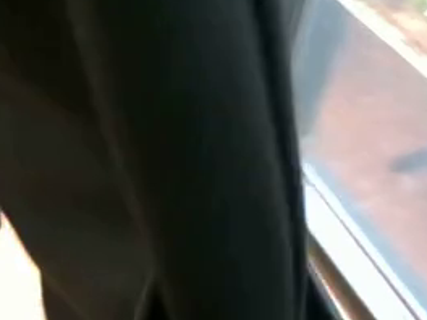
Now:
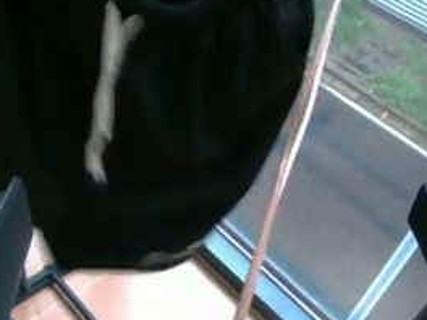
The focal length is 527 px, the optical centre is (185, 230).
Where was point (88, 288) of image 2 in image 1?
hidden
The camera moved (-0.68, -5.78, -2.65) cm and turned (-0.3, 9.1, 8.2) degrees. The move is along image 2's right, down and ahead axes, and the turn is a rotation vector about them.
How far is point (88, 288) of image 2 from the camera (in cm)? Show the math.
In image 1: hidden, so can't triangulate
Depth ≈ 132.9 cm
